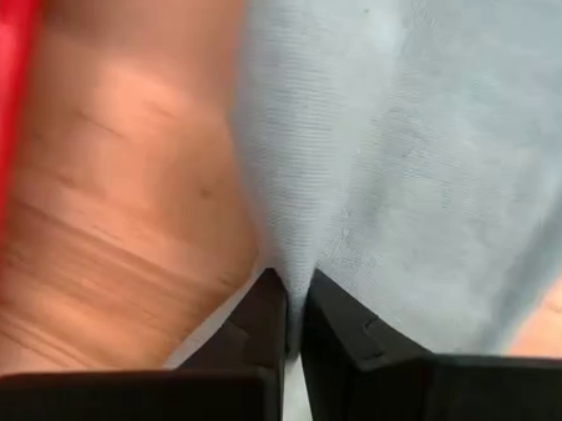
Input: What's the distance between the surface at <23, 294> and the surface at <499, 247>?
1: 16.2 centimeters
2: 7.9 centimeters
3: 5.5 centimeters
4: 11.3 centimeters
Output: 1
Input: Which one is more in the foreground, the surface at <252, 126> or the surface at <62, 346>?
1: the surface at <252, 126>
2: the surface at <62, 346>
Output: 1
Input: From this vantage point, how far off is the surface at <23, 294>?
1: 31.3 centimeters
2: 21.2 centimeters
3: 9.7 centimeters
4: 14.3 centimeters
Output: 4
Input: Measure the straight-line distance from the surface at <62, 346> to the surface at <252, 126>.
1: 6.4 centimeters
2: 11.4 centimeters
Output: 2
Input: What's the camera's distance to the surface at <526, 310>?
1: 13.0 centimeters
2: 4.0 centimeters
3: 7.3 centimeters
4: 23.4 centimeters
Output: 1
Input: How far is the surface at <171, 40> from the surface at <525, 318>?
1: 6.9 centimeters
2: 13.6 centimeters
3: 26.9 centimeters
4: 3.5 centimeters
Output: 2
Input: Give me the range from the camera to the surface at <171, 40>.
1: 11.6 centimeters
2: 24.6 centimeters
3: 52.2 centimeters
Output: 1
